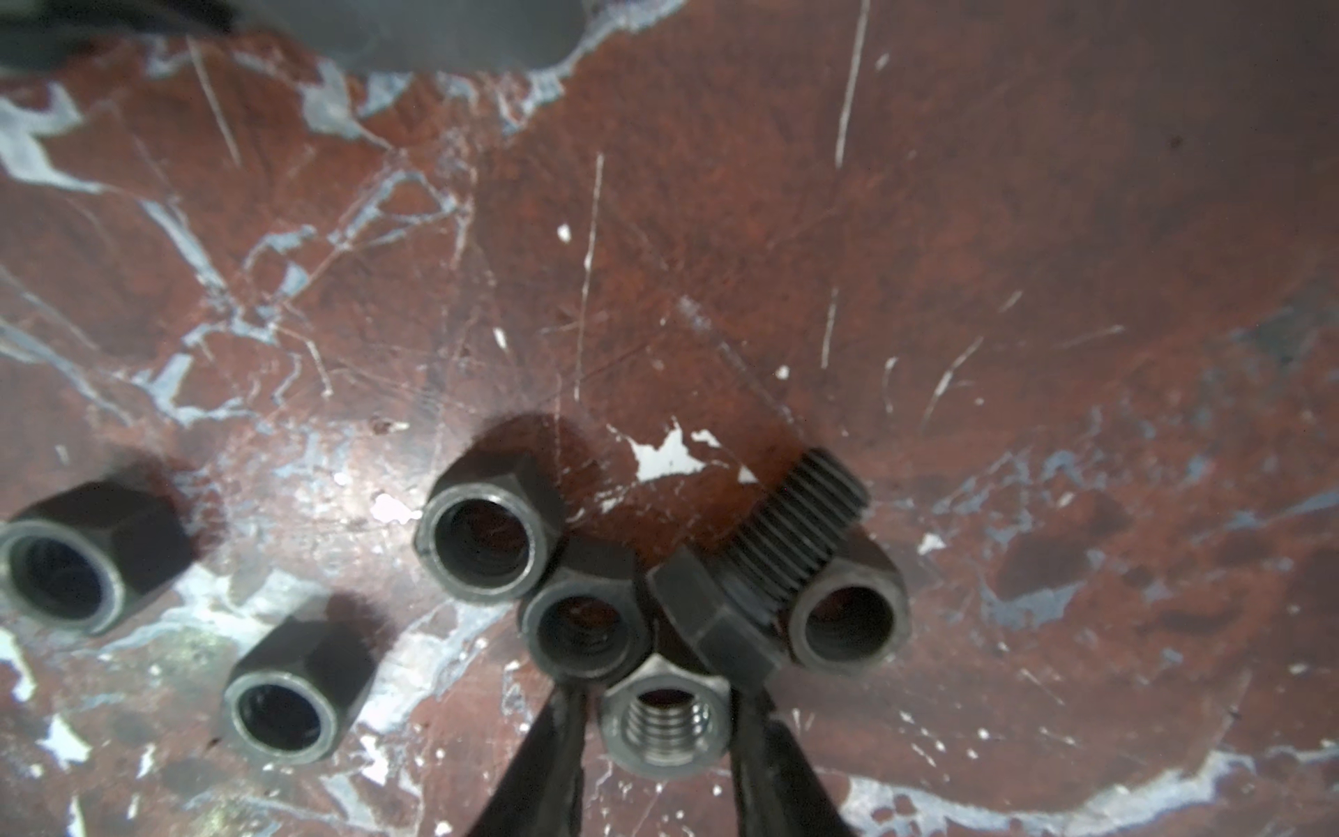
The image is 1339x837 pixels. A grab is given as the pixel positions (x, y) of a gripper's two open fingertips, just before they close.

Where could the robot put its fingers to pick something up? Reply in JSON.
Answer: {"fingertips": [[203, 675], [425, 676]]}

